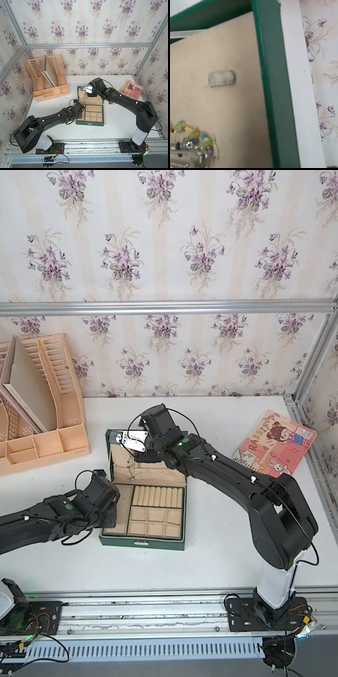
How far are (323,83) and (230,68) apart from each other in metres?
0.420

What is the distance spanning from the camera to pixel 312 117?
44.4cm

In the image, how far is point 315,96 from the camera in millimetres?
491

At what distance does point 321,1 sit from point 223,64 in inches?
17.55

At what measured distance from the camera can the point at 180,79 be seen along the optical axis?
0.429ft

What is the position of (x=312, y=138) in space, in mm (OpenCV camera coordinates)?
(147, 124, 436)

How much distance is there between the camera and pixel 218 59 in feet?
0.364

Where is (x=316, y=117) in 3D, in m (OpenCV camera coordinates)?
(0.163, 0.080, 0.455)

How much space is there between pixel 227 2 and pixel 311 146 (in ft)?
1.354

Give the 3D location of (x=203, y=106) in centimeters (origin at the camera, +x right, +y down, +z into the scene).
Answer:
(-3.3, 1.4, 12.0)

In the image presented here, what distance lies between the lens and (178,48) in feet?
0.421

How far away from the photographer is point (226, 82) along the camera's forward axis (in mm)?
108

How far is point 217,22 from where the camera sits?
10.8 cm

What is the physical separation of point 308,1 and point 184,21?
0.456 metres

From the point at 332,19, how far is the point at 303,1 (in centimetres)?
10.2

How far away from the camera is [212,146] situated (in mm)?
114

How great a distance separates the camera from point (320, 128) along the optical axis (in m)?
0.491
